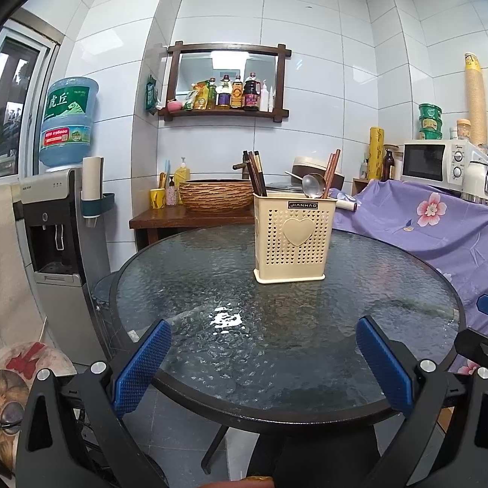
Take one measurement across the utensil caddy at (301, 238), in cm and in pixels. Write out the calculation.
Physical span: about 13.9 cm
Edge pixels: (255, 238), (330, 238)
Span in the image = 330 - 255 = 75 px
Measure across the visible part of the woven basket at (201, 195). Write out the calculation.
Physical span: about 14.3 cm
Edge pixels: (215, 179), (216, 212)
Span in the image = sqrt((216 - 215)^2 + (212 - 179)^2) = 33 px
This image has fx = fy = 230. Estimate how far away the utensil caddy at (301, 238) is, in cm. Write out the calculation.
Depth = focal length * physical span / span in the image = 230 * 13.9 / 75 = 42.6 cm
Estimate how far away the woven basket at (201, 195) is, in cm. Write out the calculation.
Depth = focal length * physical span / span in the image = 230 * 14.3 / 33 = 99.7 cm
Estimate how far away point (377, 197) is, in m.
1.136
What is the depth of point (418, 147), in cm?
92.6
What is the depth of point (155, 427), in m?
0.643
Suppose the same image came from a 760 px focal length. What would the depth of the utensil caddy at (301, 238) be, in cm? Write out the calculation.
Depth = focal length * physical span / span in the image = 760 * 13.9 / 75 = 140.9 cm
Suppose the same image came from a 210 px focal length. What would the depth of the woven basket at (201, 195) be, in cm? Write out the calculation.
Depth = focal length * physical span / span in the image = 210 * 14.3 / 33 = 91.0 cm
